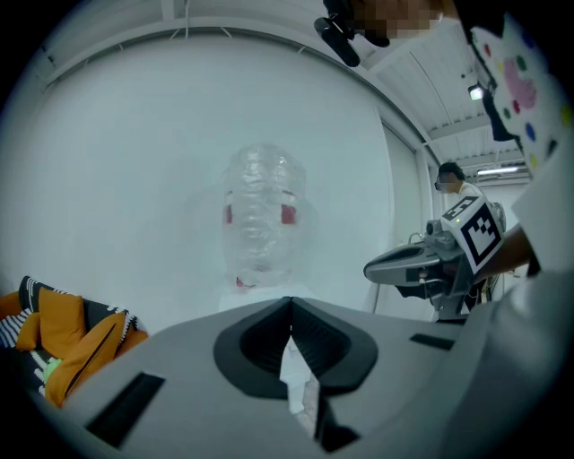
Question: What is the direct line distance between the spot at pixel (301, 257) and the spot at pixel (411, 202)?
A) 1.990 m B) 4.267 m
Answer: A)

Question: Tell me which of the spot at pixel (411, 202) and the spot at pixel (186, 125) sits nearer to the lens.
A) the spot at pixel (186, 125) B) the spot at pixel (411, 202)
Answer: A)

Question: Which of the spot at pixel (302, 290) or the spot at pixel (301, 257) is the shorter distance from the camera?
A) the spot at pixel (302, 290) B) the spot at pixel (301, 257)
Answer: A)

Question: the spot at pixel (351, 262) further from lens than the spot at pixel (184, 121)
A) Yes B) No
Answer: A)

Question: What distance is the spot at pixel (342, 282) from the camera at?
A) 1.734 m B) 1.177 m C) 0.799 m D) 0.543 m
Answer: C)

